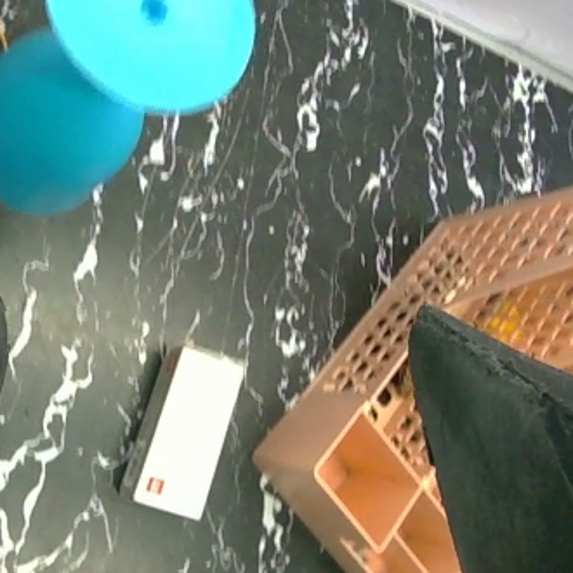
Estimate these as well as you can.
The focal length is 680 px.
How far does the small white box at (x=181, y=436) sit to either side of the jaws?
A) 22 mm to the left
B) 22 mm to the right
A)
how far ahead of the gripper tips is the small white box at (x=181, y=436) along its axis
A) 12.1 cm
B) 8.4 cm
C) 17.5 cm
A)
